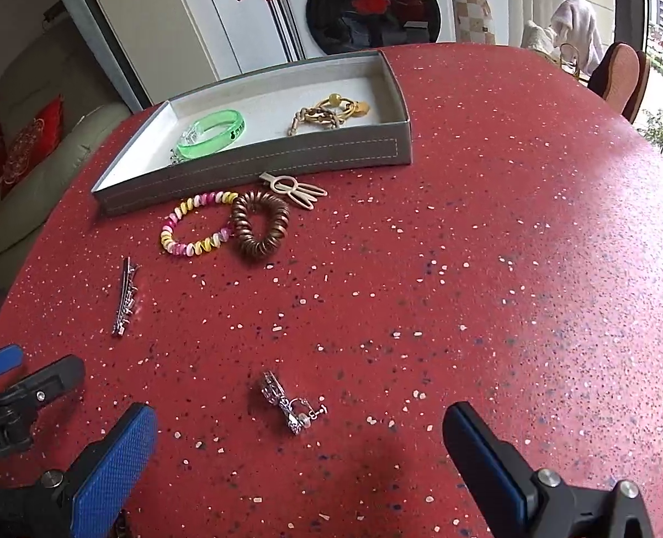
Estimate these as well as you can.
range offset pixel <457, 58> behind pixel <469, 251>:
8.2 in.
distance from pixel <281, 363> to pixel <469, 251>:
4.8 in.
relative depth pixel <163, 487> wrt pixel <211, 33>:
-30.9 in.
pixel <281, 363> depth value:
6.4 in.
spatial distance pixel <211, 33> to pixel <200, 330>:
46.3 in.
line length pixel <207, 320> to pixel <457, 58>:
18.5 in.
